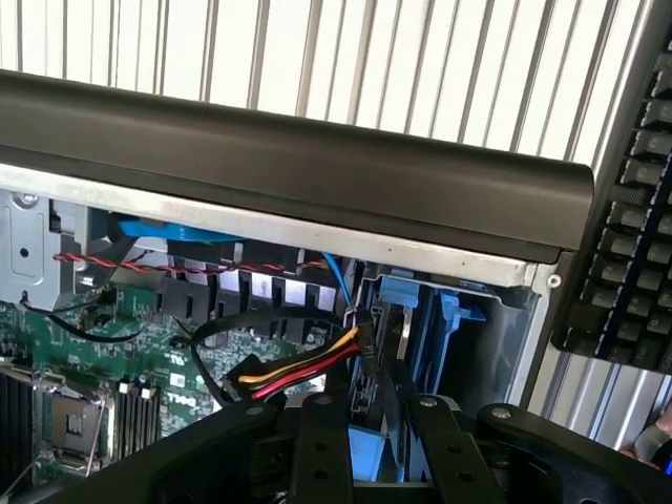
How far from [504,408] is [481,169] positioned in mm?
84

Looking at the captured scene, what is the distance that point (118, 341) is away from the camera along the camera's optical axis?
34.4cm

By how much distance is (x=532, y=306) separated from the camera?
16.2cm

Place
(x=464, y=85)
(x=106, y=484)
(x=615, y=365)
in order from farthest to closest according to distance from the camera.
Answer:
(x=615, y=365), (x=464, y=85), (x=106, y=484)

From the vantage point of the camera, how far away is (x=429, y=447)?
0.09 metres

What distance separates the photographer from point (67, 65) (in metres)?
0.34

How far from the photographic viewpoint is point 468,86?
1.000 feet

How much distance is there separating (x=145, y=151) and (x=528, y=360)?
0.17 meters

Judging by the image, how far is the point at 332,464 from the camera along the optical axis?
3.11 inches

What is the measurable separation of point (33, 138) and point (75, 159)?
0.02 metres

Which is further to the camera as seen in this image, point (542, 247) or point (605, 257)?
point (605, 257)

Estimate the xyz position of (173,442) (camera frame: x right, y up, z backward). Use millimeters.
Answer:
(-34, -39, -87)

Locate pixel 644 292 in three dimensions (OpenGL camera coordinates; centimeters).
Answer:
(21.1, -2.5, -28.0)

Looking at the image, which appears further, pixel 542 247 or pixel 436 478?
pixel 542 247

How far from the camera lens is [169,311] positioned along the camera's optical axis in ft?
0.86

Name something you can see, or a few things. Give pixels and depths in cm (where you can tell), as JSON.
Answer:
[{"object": "twisted red-and-black wire", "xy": [159, 266]}, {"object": "black keyboard", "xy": [630, 210], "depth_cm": 27.2}, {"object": "disk", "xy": [370, 455], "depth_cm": 19.3}]

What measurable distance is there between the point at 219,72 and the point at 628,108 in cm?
30.1

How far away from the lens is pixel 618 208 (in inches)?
10.91
